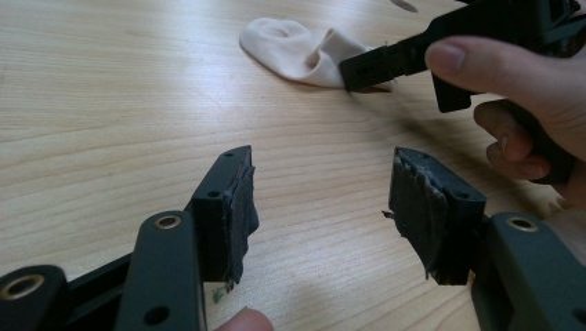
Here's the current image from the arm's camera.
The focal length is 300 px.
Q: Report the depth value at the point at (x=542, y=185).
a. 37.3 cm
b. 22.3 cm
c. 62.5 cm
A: b. 22.3 cm
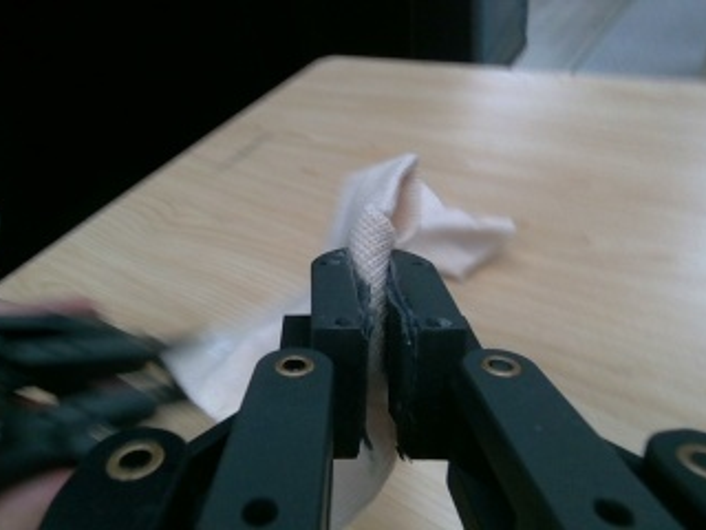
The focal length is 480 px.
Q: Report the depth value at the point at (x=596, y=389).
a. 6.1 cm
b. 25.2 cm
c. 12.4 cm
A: b. 25.2 cm
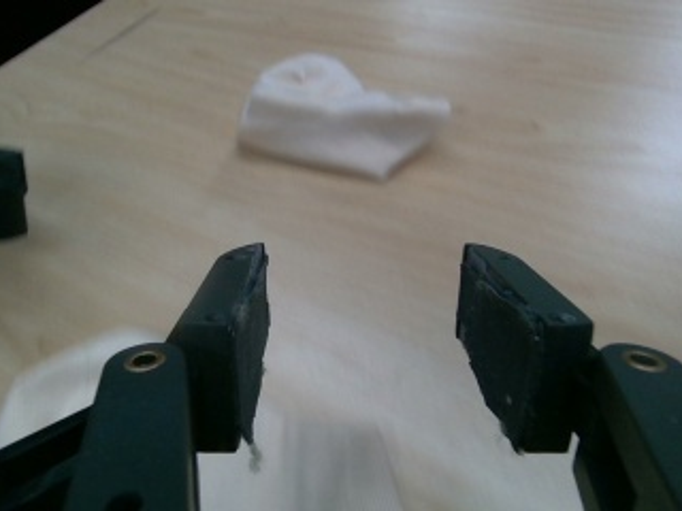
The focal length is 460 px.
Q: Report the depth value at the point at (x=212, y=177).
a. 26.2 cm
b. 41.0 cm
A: a. 26.2 cm
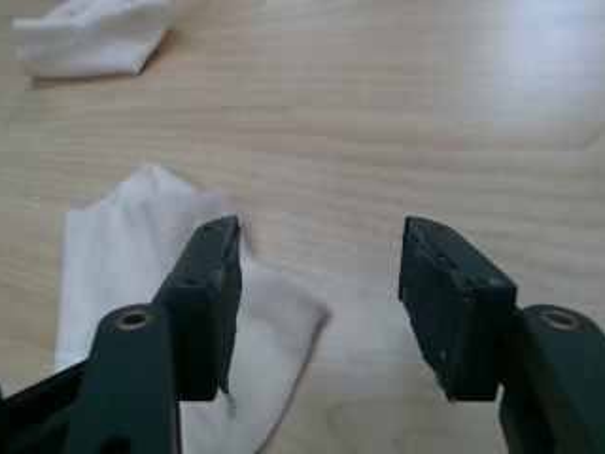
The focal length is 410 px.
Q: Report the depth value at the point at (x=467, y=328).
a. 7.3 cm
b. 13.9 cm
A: a. 7.3 cm
